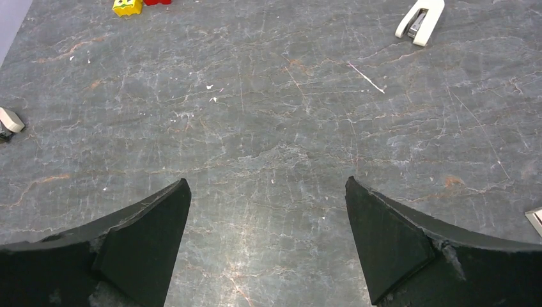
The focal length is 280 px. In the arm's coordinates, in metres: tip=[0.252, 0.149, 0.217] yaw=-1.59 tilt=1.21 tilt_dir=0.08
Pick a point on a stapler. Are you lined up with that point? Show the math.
Stapler: pixel (418, 22)
Where the gripper would land, going straight down: (310, 217)
Error right in the picture: about 0.153 m
Error up in the picture: about 0.240 m
Picture right, in the arm's axes = (cos(yaw), sin(yaw)) = (cos(-1.59), sin(-1.59)) = (-0.019, -1.000)
Picture up, in the arm's axes = (-sin(yaw), cos(yaw)) = (1.000, -0.019)
Move = error right * picture right + error up * picture up = 0.153 * (-0.019, -1.000) + 0.240 * (1.000, -0.019) = (0.237, -0.158) m
New position = tip + move = (0.252, 0.149) + (0.237, -0.158) = (0.489, -0.009) m
Distance to move = sqrt(0.237^2 + (-0.158)^2) = 0.285 m
Lined up (within 0.02 m)? 0.285 >= 0.02, so no
